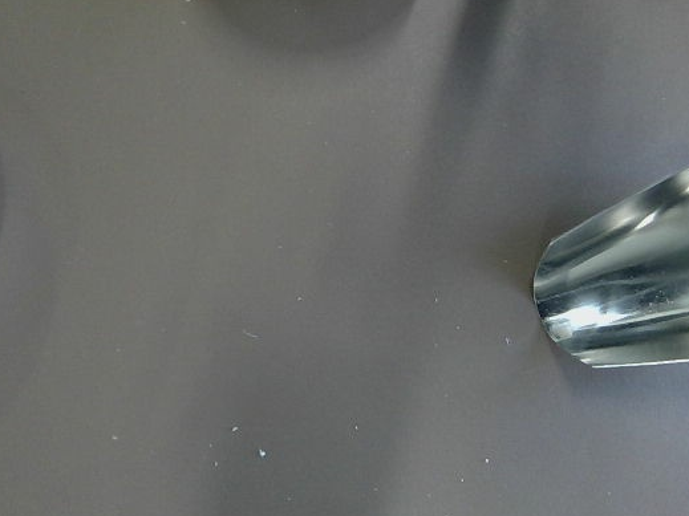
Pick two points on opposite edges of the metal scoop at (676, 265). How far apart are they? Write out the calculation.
Actual span: about 9.4 cm
Edge pixels: (669, 178), (685, 360)
Span in pixels = sqrt((685 - 669)^2 + (360 - 178)^2) = 183 px
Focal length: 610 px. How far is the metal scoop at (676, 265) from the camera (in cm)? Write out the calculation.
Depth = focal length * actual span / span in pixels = 610 * 9.4 / 183 = 31.3 cm
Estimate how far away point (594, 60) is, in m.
0.354
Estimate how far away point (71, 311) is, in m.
0.340
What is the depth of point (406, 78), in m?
0.355
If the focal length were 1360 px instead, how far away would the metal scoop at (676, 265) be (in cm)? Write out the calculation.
Depth = focal length * actual span / span in pixels = 1360 * 9.4 / 183 = 69.9 cm
